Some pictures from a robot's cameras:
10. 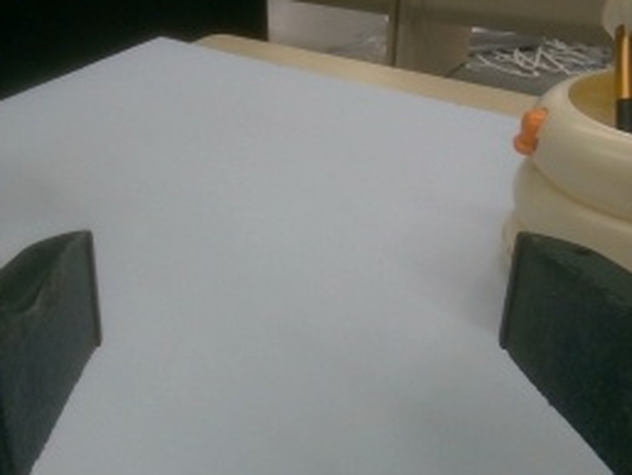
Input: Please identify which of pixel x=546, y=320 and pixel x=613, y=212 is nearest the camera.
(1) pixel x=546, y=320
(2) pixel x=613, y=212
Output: (1)
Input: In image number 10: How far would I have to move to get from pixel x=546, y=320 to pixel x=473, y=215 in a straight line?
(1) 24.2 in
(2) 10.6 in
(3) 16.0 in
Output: (2)
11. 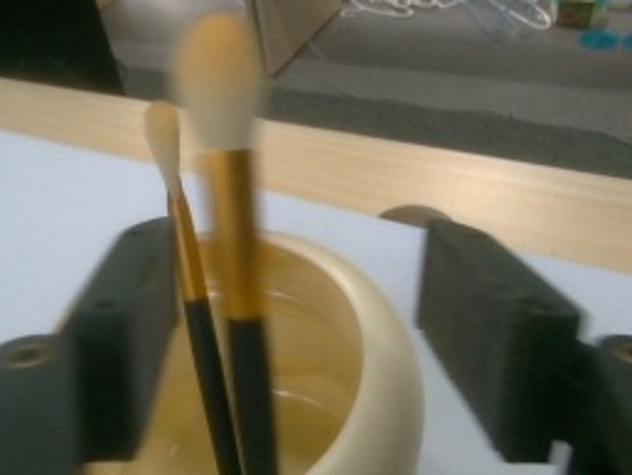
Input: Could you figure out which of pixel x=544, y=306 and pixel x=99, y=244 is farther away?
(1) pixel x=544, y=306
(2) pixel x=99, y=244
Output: (2)
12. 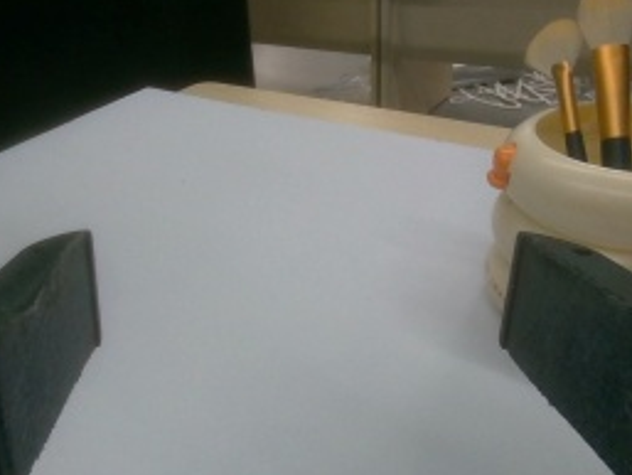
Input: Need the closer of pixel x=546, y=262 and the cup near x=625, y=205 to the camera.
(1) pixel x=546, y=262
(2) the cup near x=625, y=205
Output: (1)
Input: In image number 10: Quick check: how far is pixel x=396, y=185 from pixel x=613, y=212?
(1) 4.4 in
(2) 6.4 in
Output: (2)
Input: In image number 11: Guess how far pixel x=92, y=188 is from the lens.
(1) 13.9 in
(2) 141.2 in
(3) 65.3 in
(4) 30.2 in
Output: (1)
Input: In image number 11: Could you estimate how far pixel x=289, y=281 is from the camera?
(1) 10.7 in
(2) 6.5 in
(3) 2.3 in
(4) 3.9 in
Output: (2)
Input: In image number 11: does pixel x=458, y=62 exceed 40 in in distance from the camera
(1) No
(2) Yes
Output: (2)
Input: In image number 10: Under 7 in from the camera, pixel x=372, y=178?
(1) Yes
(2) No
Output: (2)
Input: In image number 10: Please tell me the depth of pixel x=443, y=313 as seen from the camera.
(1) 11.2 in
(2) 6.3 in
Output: (1)
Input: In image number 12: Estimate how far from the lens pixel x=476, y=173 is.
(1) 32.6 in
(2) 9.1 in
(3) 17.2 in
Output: (3)
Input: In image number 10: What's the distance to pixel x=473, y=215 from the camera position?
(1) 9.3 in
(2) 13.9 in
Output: (2)
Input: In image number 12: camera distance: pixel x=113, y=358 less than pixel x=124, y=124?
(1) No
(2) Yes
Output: (2)
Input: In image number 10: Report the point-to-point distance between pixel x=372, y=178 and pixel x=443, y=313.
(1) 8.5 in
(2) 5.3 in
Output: (2)
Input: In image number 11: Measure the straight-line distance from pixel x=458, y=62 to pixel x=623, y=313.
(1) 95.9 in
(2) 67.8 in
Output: (2)
